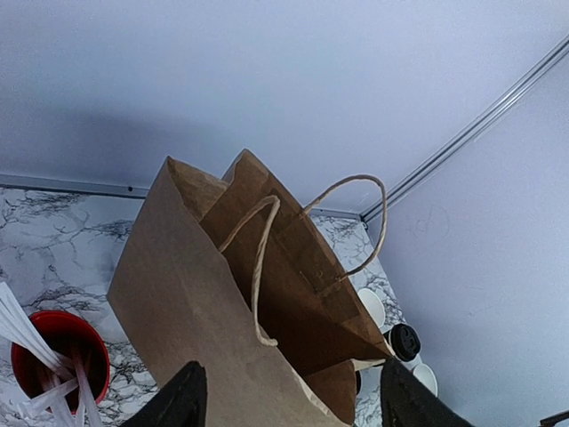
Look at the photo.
If the photo were rotated 180 degrees, which side would the cup end up on, left or right? Right
If you push the cup sideways from its right side, as seen from the camera, does it move toward the gripper or away from the gripper? Away from the gripper
